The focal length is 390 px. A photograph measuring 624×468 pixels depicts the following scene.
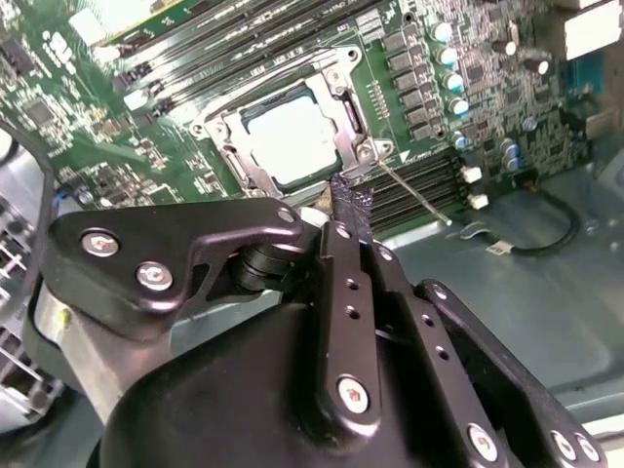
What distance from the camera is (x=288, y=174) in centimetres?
22.8

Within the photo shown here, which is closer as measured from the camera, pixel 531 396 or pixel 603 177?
pixel 531 396

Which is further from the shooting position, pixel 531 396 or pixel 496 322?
pixel 496 322

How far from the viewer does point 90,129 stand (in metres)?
0.218

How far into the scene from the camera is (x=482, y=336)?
0.338 ft

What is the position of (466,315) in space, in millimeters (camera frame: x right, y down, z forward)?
(45, 24, 111)

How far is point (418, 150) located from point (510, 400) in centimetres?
16.8

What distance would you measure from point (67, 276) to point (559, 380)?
17.5 centimetres

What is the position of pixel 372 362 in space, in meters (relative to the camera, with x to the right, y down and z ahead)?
(0.011, 0.024, 0.071)

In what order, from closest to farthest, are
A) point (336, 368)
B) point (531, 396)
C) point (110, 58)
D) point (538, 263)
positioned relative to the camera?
point (336, 368) → point (531, 396) → point (110, 58) → point (538, 263)

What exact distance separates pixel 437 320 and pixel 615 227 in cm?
15.3

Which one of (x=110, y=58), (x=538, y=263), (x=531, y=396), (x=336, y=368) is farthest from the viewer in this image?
(x=538, y=263)

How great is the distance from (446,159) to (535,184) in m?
0.059

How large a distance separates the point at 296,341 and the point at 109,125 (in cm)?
19.4

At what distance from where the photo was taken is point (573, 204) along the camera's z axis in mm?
215

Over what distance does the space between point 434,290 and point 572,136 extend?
0.589 ft

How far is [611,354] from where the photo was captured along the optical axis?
0.501 feet

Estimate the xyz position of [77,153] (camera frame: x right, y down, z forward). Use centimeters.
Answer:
(-13.7, -4.6, 22.5)

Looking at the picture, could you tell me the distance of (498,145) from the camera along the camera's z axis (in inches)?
9.07

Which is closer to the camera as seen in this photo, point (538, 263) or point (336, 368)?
point (336, 368)

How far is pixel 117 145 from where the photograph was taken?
224mm

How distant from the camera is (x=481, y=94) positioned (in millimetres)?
213

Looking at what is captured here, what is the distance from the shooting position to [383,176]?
0.239 meters
